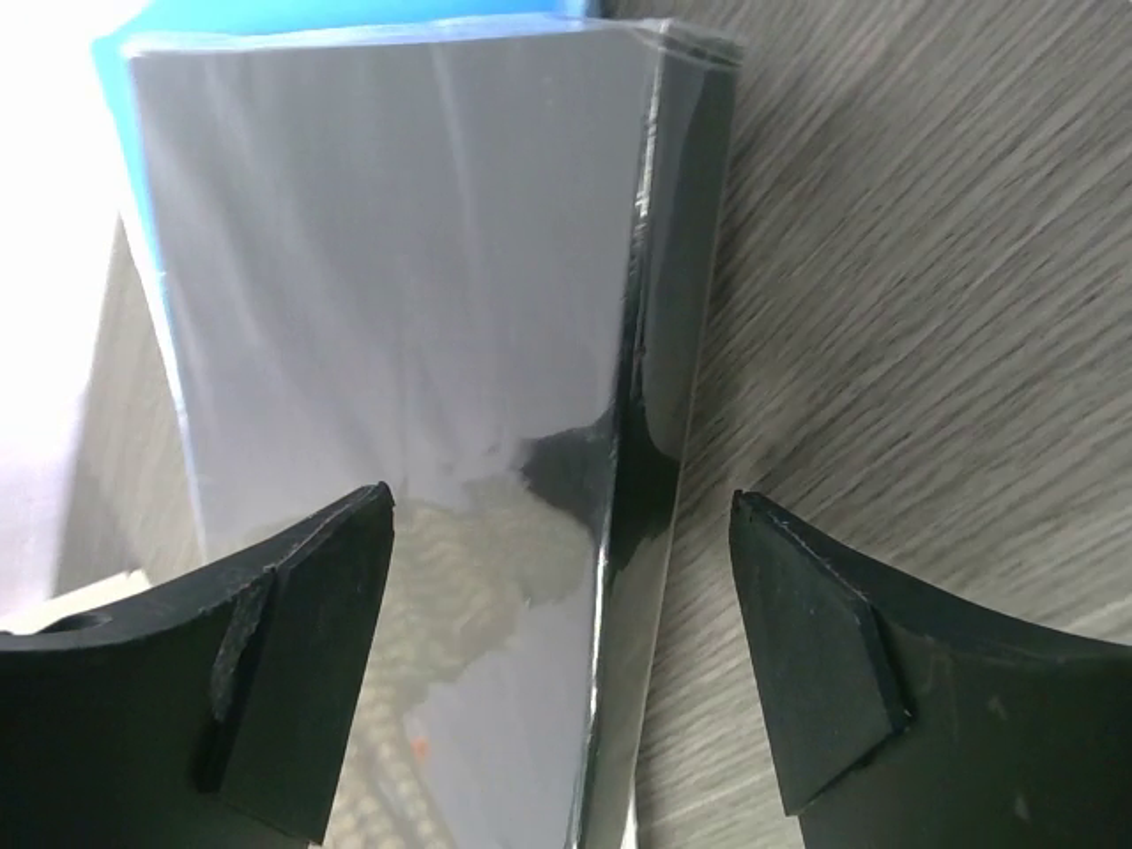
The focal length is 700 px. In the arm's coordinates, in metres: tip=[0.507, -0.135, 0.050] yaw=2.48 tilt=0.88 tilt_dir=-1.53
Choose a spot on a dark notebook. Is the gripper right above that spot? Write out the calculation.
Dark notebook: pixel (409, 319)
Where the gripper would land: (574, 498)
Error right in the image ~ -0.060 m
Error up in the image ~ 0.035 m
Image right, in the arm's axes = (cos(yaw), sin(yaw)) = (cos(2.48), sin(2.48)) = (-0.789, 0.614)
Image up, in the arm's axes = (-sin(yaw), cos(yaw)) = (-0.614, -0.789)
Move = error right * image right + error up * image up = -0.060 * (-0.789, 0.614) + 0.035 * (-0.614, -0.789) = (0.026, -0.064) m
New position = tip + move = (0.507, -0.135) + (0.026, -0.064) = (0.533, -0.199) m
Length of the move = sqrt(0.026**2 + (-0.064)**2) = 0.069 m
Lined up (within 0.02 m)? 0.069 >= 0.02, so no
